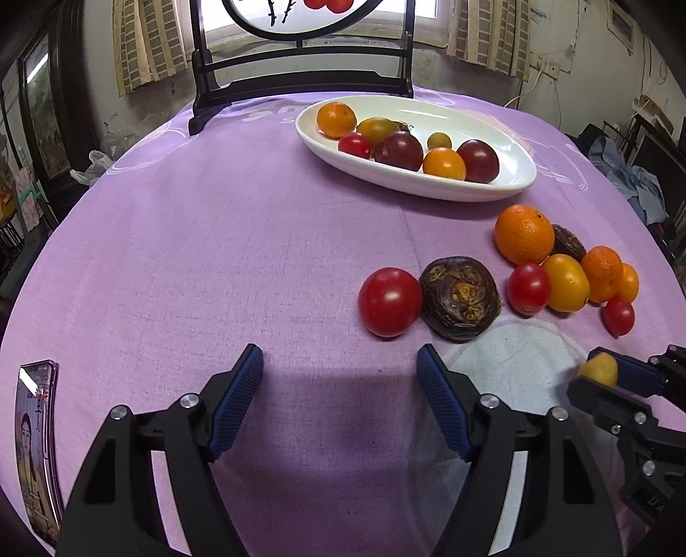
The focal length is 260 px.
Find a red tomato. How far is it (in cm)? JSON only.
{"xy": [389, 300], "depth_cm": 11.3}
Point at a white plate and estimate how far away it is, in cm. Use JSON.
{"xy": [427, 118], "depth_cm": 29.6}
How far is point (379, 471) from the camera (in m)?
0.089
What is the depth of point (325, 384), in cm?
11.4
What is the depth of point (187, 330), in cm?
12.6
